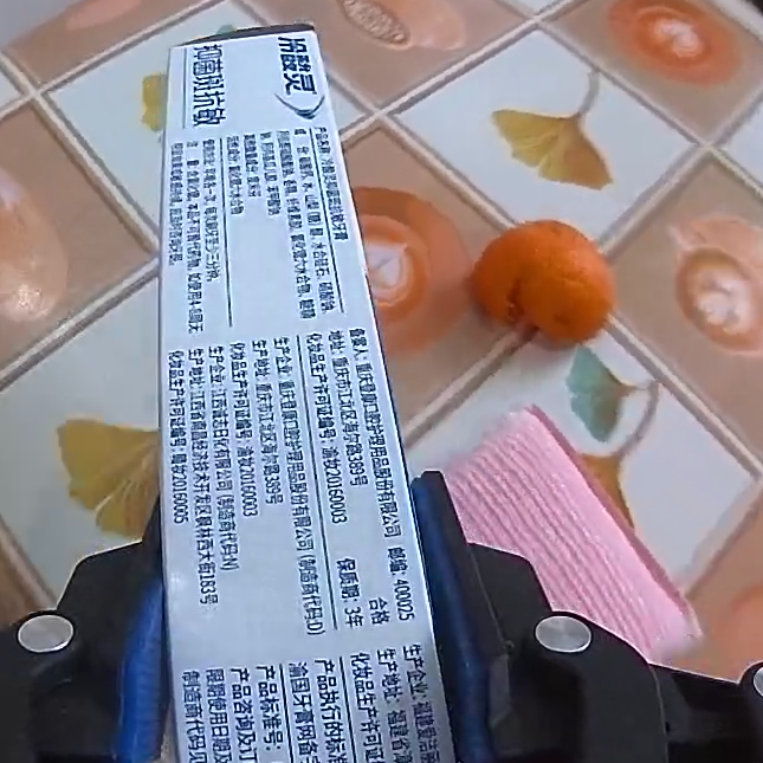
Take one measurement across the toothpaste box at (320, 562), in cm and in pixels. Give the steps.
Actual size ≈ 3.2 cm
Opposite edges: (166, 587), (419, 547)
Apparent size = √((419 − 166)² + (587 − 547)²) = 256 px
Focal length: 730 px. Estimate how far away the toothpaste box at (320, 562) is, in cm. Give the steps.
Distance from the camera = focal length × actual size / apparent size = 730 × 3.2 / 256 = 9.1 cm
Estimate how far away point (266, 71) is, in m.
0.144
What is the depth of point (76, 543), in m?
0.199
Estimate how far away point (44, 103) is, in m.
0.265
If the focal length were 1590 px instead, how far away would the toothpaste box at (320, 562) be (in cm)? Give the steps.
Distance from the camera = focal length × actual size / apparent size = 1590 × 3.2 / 256 = 19.9 cm
